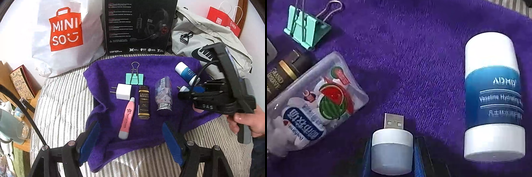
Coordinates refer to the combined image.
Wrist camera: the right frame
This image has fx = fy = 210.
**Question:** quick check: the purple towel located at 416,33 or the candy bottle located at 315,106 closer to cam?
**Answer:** Should be the candy bottle.

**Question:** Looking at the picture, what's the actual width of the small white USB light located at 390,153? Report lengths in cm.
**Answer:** 2.2 cm wide.

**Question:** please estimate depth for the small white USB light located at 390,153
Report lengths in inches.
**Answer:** Close to 4.1 in.

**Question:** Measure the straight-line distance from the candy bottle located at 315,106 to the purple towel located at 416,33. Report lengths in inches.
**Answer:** I get 3.7 in.

